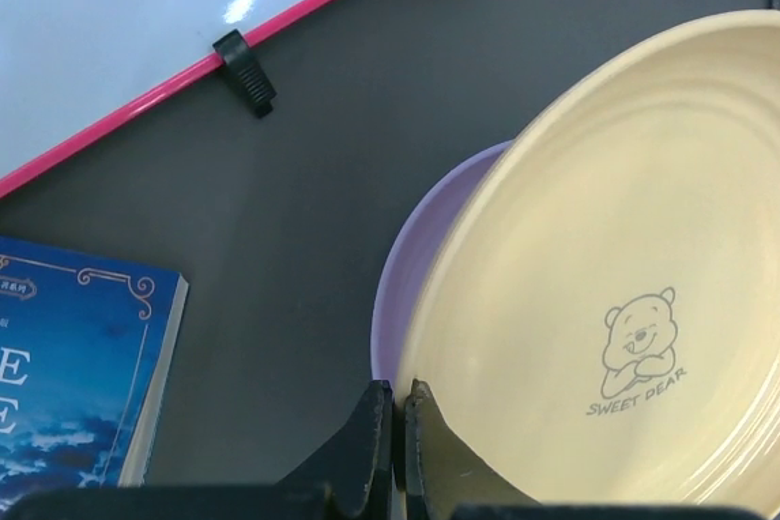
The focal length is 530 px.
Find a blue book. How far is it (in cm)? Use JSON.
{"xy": [64, 342], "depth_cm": 21.2}
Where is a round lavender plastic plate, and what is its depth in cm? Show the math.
Location: (426, 226)
Opposite edges: (370, 361), (468, 159)
Apparent span = √((468 − 370)² + (361 − 159)²) = 225 px
Real span ≈ 10.0 cm
Distance = focal length × real span / apparent span = 530 × 10.0 / 225 = 23.6 cm
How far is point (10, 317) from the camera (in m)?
0.210
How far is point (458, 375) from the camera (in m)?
0.160
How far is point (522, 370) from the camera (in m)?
0.174
